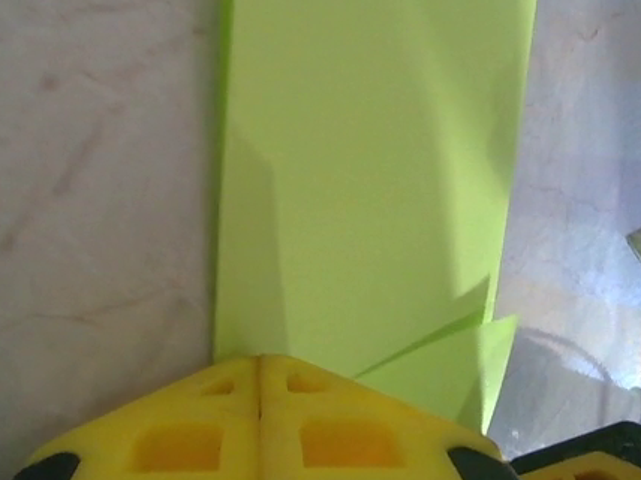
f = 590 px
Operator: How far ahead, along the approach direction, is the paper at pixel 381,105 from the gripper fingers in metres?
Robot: 0.029
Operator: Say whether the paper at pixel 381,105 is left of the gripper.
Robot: no
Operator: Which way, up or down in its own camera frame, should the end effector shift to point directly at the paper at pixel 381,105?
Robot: up
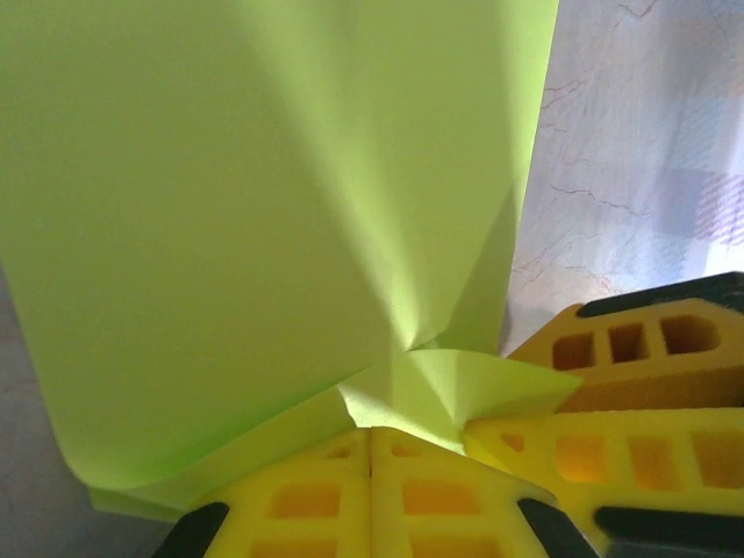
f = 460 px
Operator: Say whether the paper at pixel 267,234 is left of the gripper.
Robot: yes
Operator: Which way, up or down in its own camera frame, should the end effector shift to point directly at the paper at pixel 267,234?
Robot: up
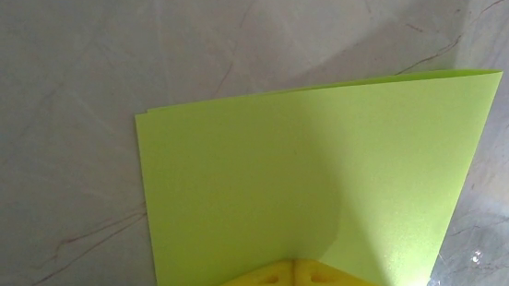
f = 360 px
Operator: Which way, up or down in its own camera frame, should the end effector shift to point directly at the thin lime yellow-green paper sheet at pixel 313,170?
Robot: up
